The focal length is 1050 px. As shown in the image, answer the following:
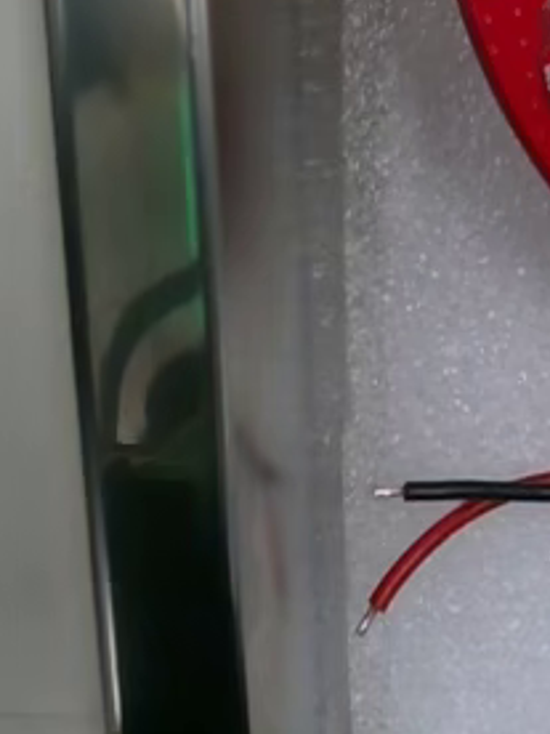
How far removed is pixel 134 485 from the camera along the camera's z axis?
8.3cm

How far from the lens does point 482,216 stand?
0.099 m

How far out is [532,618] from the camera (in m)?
0.109

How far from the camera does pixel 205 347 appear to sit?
0.263 feet

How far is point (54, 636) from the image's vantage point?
122 millimetres

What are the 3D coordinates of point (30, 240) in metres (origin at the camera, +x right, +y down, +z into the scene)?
(-0.025, -0.013, 0.110)

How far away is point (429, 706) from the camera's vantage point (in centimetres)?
11.2

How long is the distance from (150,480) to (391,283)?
32 millimetres

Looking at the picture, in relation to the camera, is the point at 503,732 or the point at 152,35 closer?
the point at 152,35

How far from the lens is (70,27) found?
0.245ft

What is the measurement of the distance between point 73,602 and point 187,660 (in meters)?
0.038

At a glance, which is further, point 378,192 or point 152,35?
point 378,192

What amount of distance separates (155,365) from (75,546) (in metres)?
0.045

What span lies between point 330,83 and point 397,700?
0.064 meters

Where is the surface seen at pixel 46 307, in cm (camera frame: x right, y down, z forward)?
(-2.4, -0.6, 11.2)

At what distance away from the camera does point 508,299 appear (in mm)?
100

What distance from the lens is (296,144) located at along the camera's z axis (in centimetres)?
9.8

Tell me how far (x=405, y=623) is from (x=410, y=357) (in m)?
0.029

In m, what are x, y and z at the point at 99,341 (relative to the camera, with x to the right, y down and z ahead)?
(-0.013, -0.002, 0.081)

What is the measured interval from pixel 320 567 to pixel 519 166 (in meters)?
0.044
